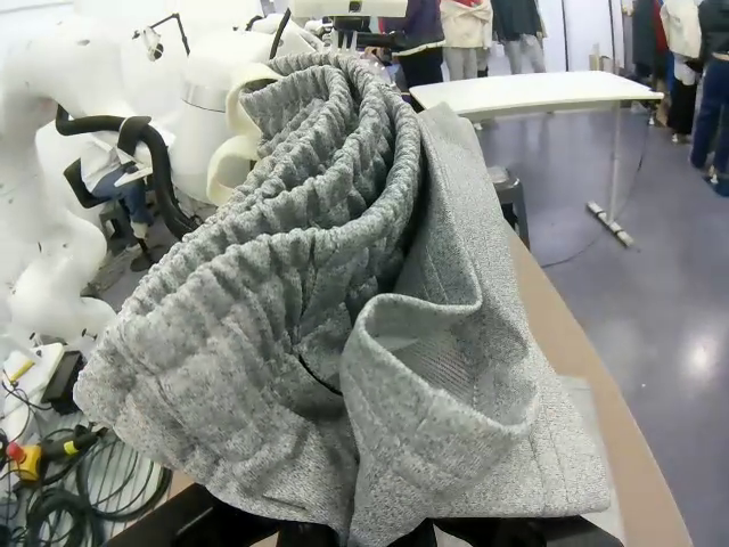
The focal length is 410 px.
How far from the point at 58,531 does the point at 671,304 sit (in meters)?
2.306

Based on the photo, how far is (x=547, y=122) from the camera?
369.4cm

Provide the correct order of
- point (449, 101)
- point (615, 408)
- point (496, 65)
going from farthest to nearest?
point (496, 65) > point (449, 101) > point (615, 408)

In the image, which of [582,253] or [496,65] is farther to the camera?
[496,65]

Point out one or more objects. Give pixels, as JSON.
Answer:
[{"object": "folded waistband", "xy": [308, 227]}]

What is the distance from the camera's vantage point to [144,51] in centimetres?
196.6

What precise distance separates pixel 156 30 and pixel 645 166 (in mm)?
3539

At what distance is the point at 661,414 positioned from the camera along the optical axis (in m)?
1.191

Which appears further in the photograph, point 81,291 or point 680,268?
point 680,268

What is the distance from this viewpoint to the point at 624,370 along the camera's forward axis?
138.7cm

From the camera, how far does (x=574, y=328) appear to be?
21.10 inches

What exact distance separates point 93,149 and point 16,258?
97.62 inches

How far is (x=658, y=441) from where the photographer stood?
3.659 ft

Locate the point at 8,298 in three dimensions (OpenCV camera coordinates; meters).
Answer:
(-0.575, 0.020, 0.490)

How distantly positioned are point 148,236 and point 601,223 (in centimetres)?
354.0

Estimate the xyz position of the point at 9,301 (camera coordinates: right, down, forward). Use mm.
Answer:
(-572, 26, 490)

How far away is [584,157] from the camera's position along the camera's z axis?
2923 mm

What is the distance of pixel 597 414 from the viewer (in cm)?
42.4
